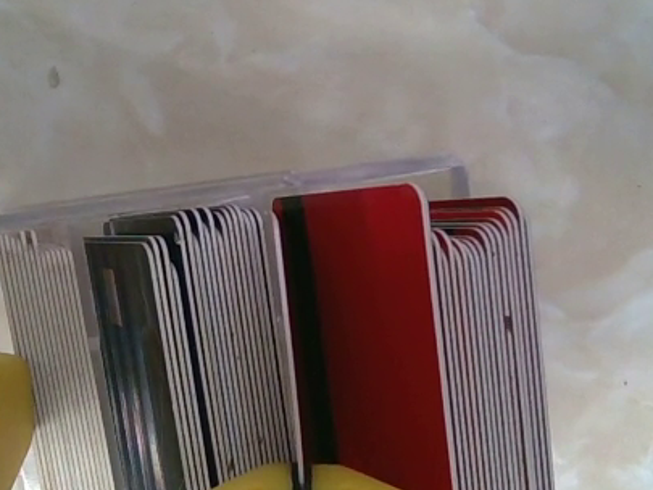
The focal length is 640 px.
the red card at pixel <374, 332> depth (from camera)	9 centimetres
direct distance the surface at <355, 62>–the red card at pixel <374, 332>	10 centimetres
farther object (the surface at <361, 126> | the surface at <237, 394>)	the surface at <361, 126>
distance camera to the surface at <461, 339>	8 centimetres
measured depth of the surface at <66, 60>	16 centimetres
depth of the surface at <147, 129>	16 centimetres
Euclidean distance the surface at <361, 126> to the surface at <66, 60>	8 centimetres
